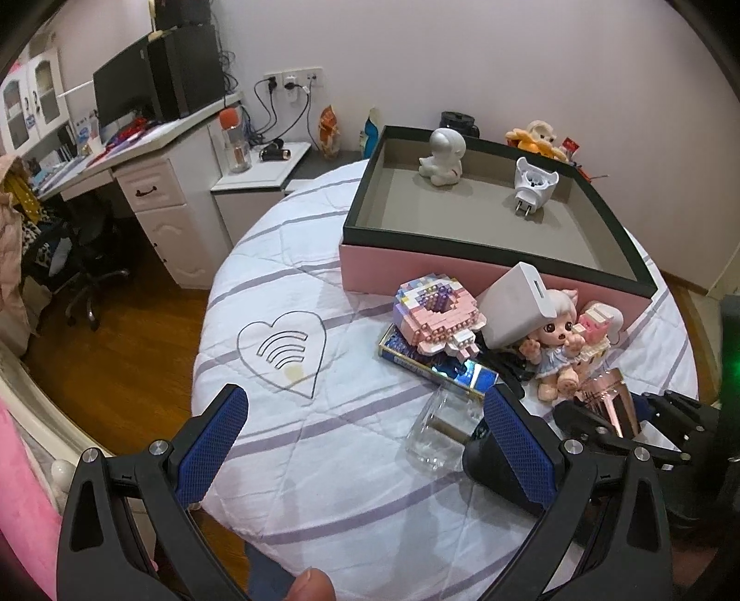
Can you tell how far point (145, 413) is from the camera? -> ~81.6cm
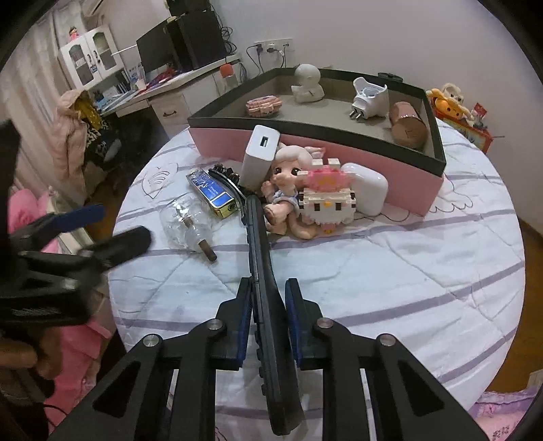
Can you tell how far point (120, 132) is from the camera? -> ~110.8cm
